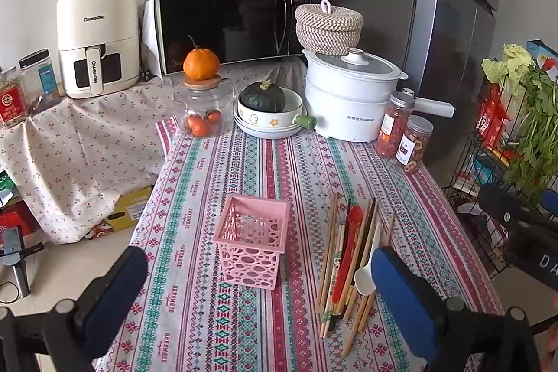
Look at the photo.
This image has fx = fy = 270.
Judging by the image, how wide do you think the squash at pixel (261,96) is?
approximately 10.1 cm
Need to know the nearer one: the squash at pixel (261,96) or the pink perforated basket.
the pink perforated basket
How far apart, point to point, are the white spoon at pixel (364,284) and the squash at pixel (261,96)?
approximately 42.7 cm
